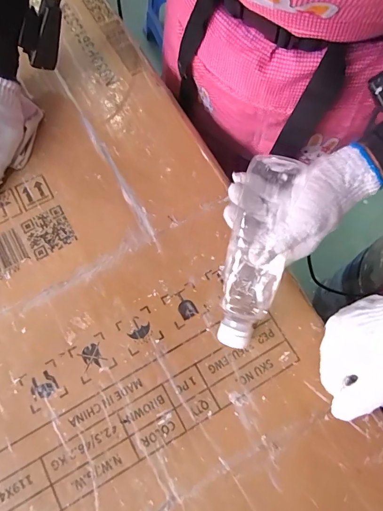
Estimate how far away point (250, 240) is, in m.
0.338
